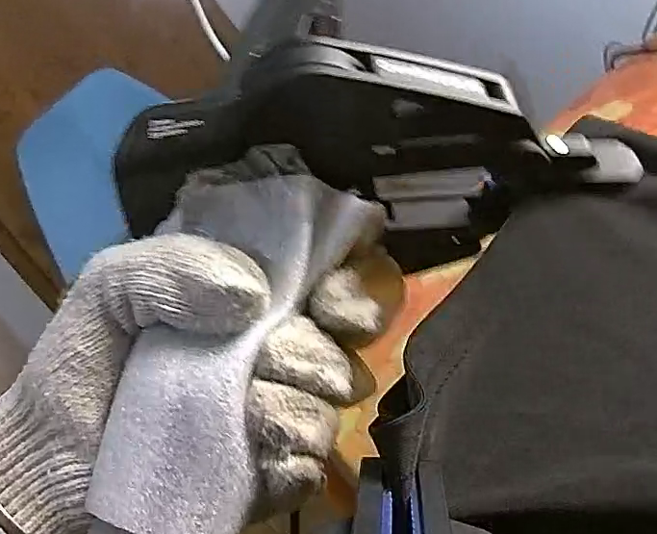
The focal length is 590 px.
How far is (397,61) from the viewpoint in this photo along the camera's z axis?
0.165 m

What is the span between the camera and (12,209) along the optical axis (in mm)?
1496

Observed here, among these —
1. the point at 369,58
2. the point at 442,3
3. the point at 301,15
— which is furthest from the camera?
the point at 442,3

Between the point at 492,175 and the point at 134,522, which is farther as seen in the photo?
the point at 492,175

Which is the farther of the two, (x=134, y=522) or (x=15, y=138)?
(x=15, y=138)

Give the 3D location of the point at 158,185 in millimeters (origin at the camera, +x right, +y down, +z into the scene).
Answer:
(-49, -24, 165)

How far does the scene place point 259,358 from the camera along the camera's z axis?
0.504 ft

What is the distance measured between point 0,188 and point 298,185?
1.609m

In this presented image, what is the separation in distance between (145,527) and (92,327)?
0.184ft

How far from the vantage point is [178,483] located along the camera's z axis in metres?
0.139

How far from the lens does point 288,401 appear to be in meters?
0.154

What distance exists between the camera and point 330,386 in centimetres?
16.2

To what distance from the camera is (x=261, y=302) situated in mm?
153

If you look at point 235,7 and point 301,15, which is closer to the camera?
point 301,15

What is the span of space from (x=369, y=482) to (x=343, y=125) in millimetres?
98

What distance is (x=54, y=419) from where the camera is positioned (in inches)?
6.07

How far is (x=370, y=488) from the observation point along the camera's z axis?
0.109m

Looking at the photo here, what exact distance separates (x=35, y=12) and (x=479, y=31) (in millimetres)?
1208

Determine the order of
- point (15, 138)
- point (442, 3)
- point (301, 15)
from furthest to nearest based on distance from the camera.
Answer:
point (15, 138), point (442, 3), point (301, 15)

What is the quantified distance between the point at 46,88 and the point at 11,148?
0.626 ft

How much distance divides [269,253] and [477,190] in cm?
8.4

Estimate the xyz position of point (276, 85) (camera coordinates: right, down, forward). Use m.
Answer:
(-0.014, -0.048, 0.152)

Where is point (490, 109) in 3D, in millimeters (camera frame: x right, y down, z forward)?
(48, -48, 170)
